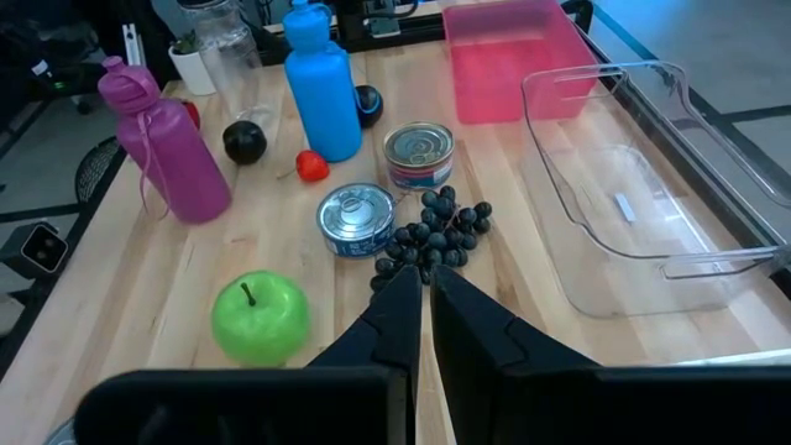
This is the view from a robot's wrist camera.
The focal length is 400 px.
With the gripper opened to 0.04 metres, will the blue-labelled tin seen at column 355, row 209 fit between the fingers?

nope

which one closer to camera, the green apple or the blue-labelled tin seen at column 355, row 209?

the green apple

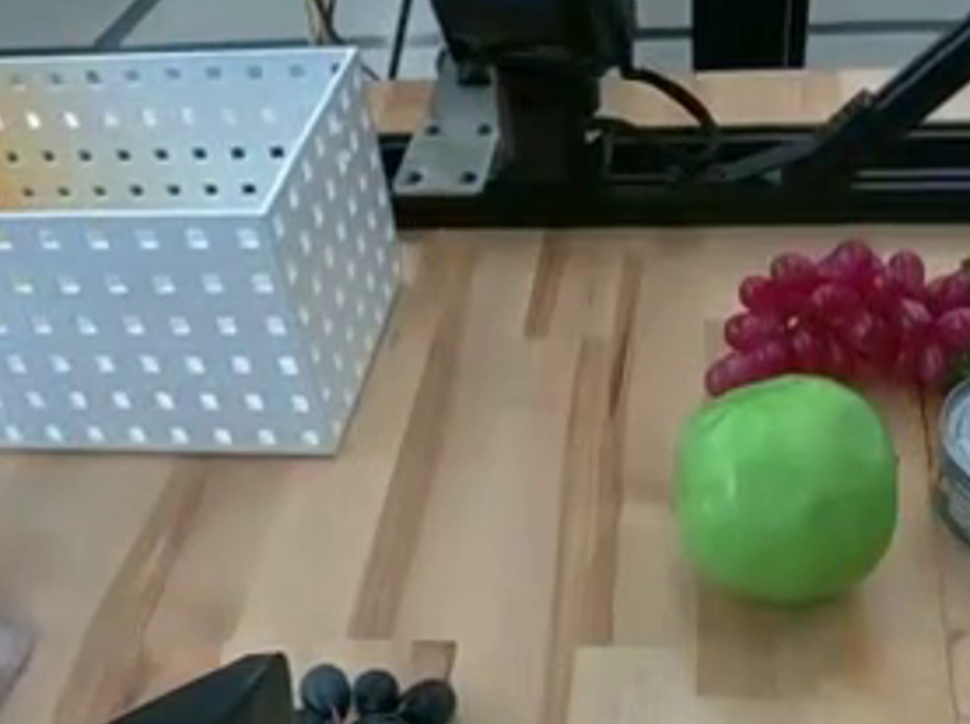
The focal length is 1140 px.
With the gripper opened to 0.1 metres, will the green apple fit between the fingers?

yep

